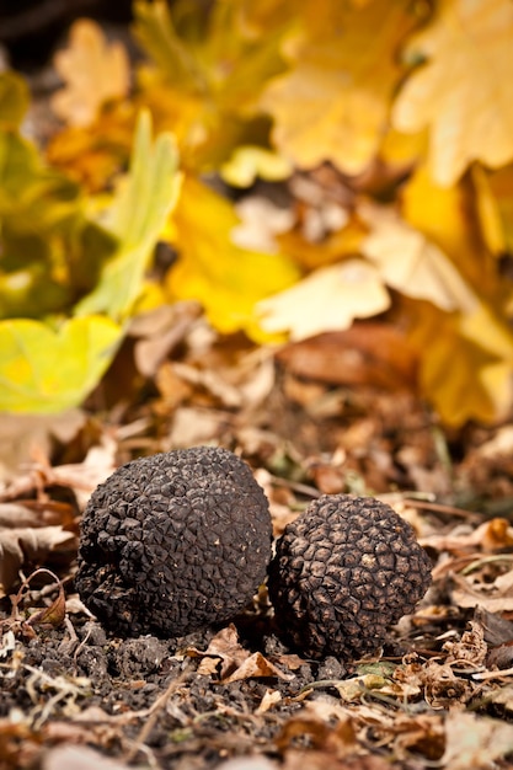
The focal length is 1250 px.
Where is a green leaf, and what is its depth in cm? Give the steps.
Location: (137, 223)
Edges: (107, 314), (164, 134)
Size in the image = √((164 − 107)² + (314 − 134)²) = 189 px
Real size ≈ 6.2 cm
Distance = focal length × real size ÷ size in the image = 1250 × 6.2 ÷ 189 = 41.0 cm
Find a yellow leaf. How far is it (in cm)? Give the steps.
Location: (220, 262)
Edges: (185, 180), (261, 337)
Size in the image = √((261 − 185)² + (337 − 180)²) = 174 px
Real size ≈ 6.6 cm
Distance = focal length × real size ÷ size in the image = 1250 × 6.6 ÷ 174 = 47.4 cm
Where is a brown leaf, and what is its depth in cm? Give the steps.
Location: (354, 357)
Edges: (277, 356), (415, 358)
Size in the image = √((415 − 277)² + (358 − 356)²) = 138 px
Real size ≈ 5.5 cm
Distance = focal length × real size ÷ size in the image = 1250 × 5.5 ÷ 138 = 49.8 cm
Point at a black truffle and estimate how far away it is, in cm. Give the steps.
Location: (174, 543)
Edges: (90, 609), (255, 481)
Size in the image = √((255 − 90)² + (609 − 481)²) = 209 px
Real size ≈ 5.1 cm
Distance = focal length × real size ÷ size in the image = 1250 × 5.1 ÷ 209 = 30.5 cm
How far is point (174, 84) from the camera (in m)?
0.458
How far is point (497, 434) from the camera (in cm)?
48.7
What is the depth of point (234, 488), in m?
0.310
